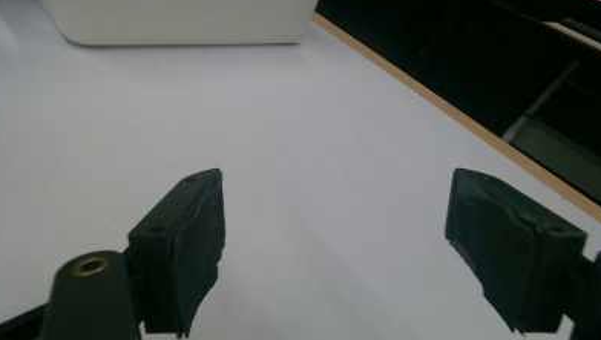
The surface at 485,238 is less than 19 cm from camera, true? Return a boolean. True
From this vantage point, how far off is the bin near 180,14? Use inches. 11.9 in
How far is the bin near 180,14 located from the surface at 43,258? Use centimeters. 23.6 cm
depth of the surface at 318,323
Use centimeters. 16.6 cm
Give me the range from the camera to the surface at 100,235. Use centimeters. 16.5 cm
